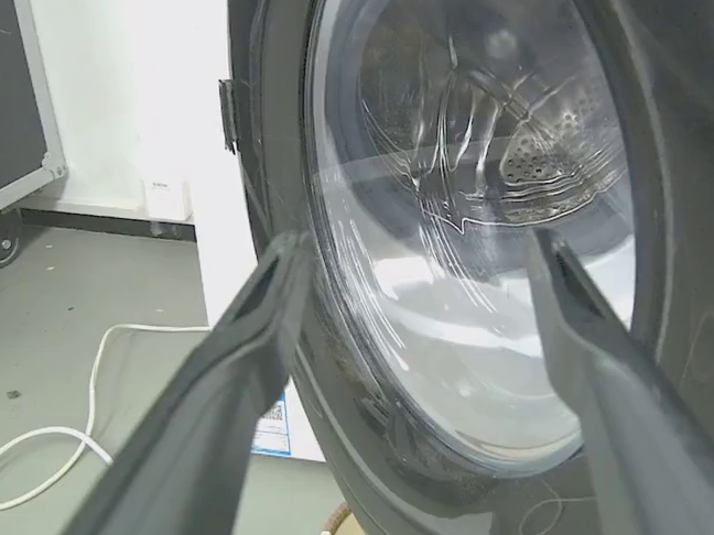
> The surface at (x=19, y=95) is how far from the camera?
43.5 inches
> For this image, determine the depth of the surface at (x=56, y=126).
47.7 inches
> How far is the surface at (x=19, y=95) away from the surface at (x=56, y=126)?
4.5 inches
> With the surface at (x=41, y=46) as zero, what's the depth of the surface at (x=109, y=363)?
-7.6 inches
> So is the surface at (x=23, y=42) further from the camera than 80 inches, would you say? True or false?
false
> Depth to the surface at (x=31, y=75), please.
44.2 inches
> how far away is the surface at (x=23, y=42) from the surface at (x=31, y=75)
2.6 inches
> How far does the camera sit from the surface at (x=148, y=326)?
40.1 inches
